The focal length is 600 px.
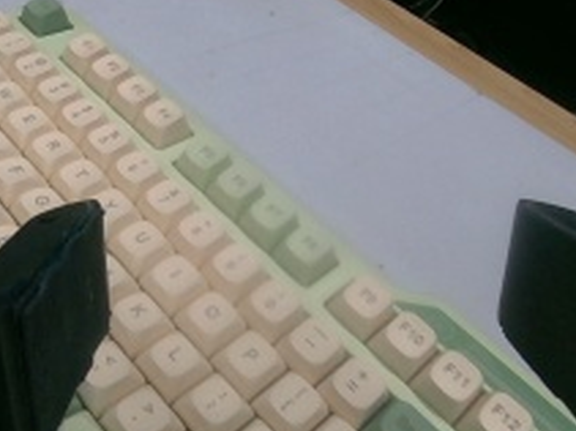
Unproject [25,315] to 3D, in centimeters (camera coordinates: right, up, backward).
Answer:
(-3.0, -1.1, -6.6)

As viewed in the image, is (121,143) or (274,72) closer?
(121,143)

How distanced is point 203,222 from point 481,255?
0.154 meters

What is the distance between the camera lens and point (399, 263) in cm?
28.0

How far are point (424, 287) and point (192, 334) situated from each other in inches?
4.94

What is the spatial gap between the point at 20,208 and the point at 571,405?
180mm

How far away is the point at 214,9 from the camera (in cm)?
40.7

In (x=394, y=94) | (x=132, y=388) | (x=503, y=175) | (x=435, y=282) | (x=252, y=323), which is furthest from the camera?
(x=394, y=94)

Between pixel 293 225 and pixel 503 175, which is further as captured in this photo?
pixel 503 175

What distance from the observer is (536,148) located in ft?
1.273

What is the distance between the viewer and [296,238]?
217mm

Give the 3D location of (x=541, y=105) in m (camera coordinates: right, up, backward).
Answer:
(0.198, 0.086, -0.475)

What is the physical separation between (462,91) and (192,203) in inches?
10.42

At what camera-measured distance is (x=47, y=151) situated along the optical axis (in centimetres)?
22.3

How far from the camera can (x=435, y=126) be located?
375mm

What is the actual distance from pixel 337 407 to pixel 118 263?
0.086 metres

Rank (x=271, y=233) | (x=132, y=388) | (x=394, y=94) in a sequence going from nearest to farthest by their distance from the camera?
1. (x=132, y=388)
2. (x=271, y=233)
3. (x=394, y=94)

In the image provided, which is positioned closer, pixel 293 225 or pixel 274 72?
pixel 293 225

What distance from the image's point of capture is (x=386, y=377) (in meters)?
0.193

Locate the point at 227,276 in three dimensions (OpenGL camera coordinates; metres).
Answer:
(-0.021, -0.021, -0.200)

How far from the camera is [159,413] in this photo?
0.164 m

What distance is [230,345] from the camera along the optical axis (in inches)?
7.35

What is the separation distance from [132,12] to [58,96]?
0.156 metres
